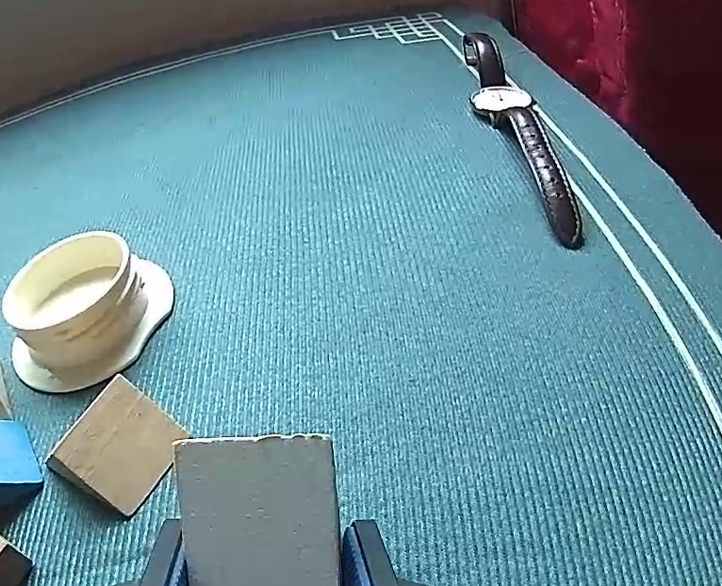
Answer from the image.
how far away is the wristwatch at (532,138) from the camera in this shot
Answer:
8.4 inches.
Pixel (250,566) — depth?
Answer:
3.8 inches.
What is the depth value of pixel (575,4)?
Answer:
10.8 inches.
